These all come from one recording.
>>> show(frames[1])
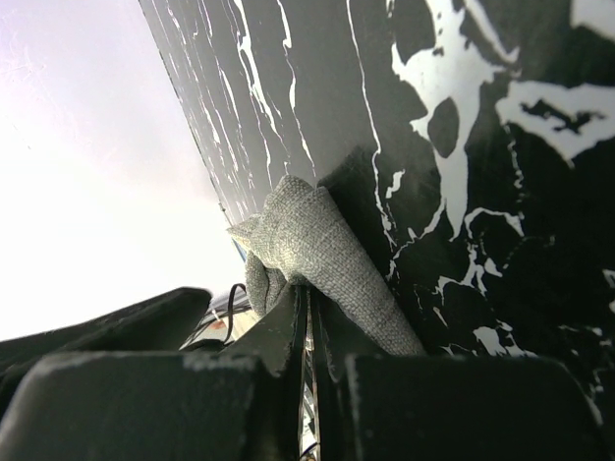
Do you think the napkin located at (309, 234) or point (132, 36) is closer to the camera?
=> That's the napkin located at (309, 234).
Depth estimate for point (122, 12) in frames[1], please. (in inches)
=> About 18.8 inches.
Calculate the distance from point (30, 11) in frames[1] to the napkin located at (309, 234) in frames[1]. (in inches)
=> About 20.8 inches, straight-line.
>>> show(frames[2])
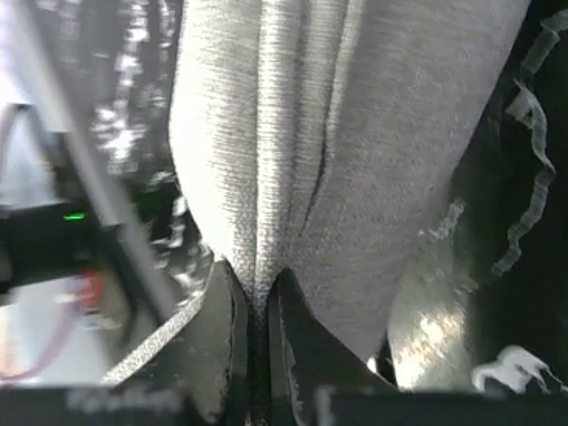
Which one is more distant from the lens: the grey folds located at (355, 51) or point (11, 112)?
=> Point (11, 112) is more distant.
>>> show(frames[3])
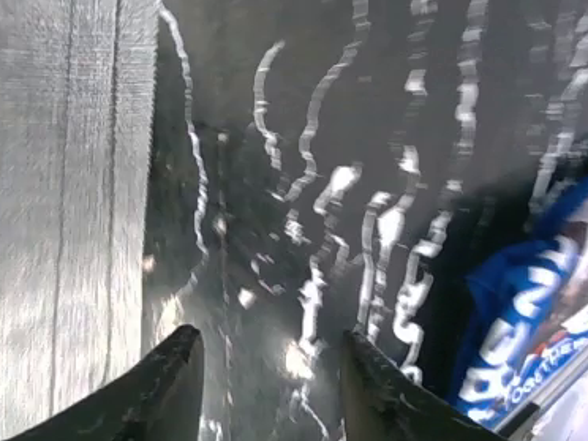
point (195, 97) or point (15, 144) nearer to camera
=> Point (15, 144), by the look of it.
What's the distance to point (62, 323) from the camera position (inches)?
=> The depth is 6.4 inches.
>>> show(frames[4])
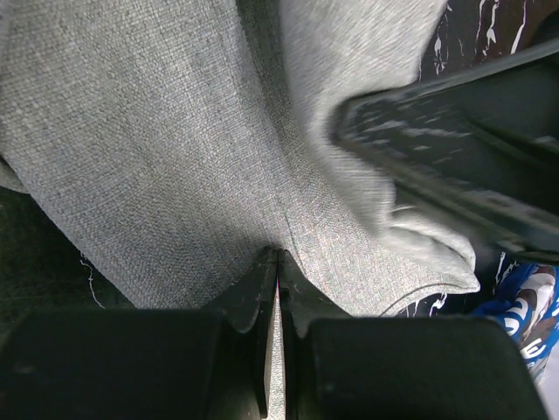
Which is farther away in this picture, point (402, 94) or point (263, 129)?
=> Point (263, 129), I'd say.
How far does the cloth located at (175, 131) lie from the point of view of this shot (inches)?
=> Close to 4.6 inches.
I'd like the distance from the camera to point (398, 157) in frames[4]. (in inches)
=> 3.8 inches.
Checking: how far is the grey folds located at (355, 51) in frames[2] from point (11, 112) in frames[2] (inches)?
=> Approximately 26.5 inches.
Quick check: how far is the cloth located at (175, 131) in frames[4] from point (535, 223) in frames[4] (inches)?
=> Just about 4.4 inches.
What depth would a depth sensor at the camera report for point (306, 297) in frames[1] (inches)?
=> I'd estimate 4.6 inches.
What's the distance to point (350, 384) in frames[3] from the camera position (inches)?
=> It's 4.9 inches away.
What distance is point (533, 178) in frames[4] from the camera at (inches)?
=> Estimated at 4.0 inches.
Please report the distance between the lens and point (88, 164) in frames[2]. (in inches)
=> 19.4 inches, roughly.
